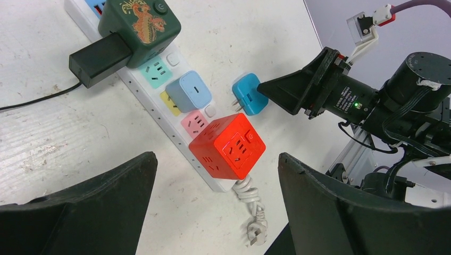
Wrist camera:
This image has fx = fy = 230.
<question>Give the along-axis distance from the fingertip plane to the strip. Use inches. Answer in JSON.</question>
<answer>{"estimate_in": 4.4}</answer>
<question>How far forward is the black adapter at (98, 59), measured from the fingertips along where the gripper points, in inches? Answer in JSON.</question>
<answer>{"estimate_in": 3.8}</answer>
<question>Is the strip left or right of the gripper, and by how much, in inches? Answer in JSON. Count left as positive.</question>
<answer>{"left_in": 2.9}</answer>
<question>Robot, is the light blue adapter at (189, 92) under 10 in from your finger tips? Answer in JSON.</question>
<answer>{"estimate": true}</answer>
